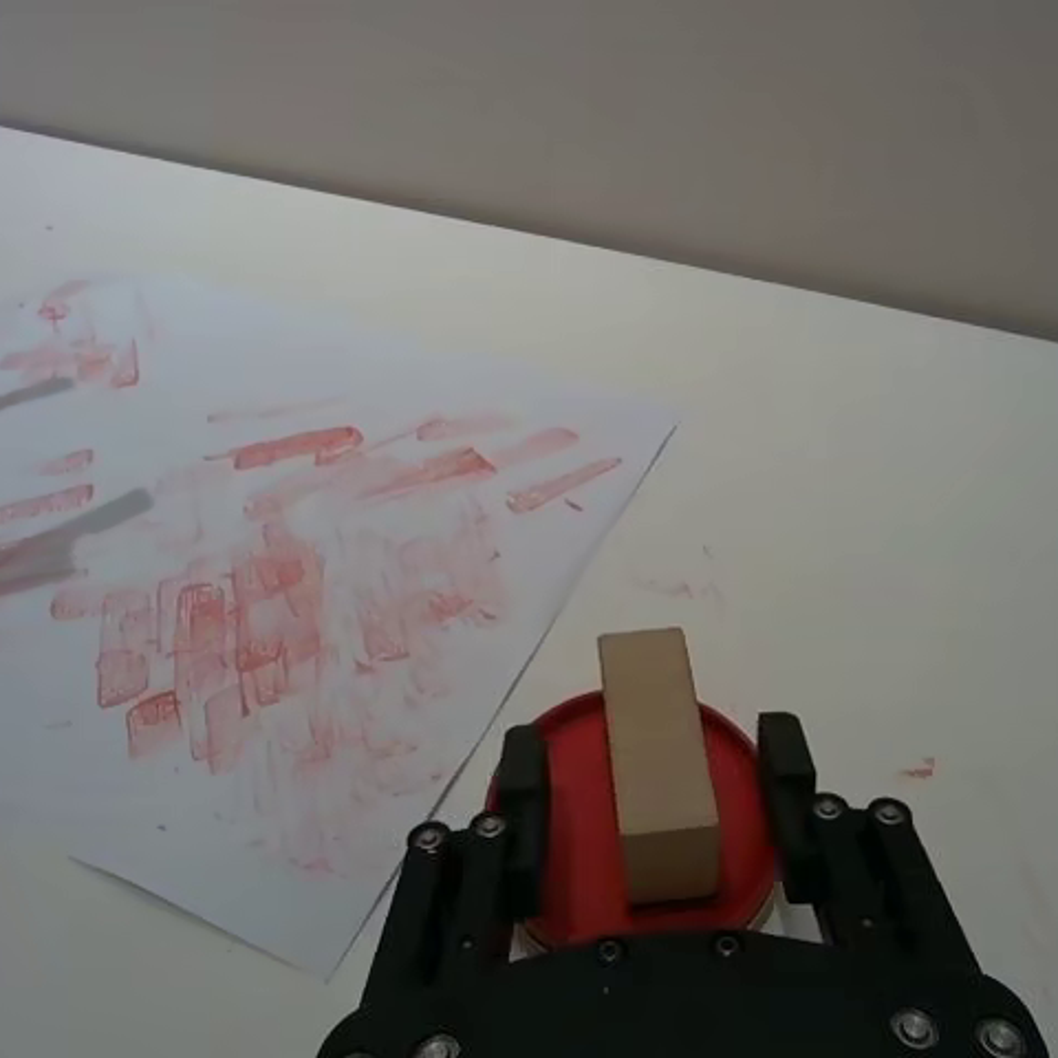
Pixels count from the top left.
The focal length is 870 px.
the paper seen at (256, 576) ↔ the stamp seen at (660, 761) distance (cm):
14.9
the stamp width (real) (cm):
1.7
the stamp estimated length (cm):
4.9
